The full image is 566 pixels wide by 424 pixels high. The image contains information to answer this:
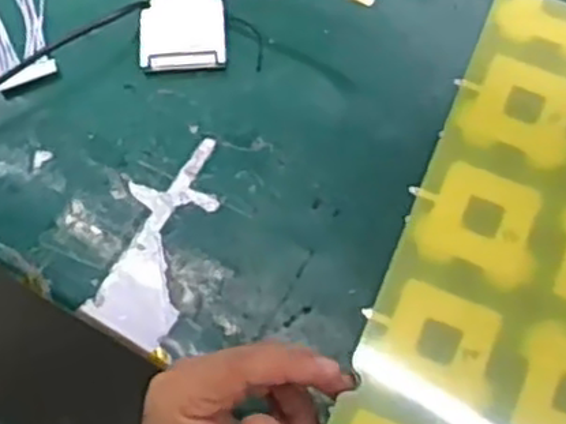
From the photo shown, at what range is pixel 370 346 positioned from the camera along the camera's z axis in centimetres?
41.6

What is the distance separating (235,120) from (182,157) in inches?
1.82

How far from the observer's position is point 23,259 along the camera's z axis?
0.582 m

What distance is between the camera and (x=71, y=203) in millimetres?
590

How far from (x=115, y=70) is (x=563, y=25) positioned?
31.4 centimetres

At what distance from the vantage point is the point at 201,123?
607mm

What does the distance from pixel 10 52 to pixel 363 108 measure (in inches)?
10.08

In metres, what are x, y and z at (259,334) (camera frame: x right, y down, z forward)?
(-0.015, 0.079, 0.557)

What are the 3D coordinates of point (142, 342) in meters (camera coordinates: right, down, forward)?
(-0.089, 0.084, 0.556)

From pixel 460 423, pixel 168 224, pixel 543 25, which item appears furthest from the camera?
pixel 168 224

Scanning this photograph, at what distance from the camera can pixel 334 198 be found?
58.8 cm

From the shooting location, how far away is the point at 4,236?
58.6 centimetres

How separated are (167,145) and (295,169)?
9.1 centimetres

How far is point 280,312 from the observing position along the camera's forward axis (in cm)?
56.0

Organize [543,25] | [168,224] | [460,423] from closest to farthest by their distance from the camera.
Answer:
[460,423] < [543,25] < [168,224]

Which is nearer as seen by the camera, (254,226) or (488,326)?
(488,326)

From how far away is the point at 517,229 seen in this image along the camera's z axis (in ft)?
1.417

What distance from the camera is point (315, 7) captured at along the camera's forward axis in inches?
24.76

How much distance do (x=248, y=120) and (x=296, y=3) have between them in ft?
0.317

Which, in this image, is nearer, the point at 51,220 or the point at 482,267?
the point at 482,267

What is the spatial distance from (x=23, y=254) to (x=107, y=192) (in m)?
0.068

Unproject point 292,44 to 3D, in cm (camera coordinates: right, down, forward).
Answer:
(0.7, -12.3, 62.4)

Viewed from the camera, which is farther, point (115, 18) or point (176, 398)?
point (115, 18)
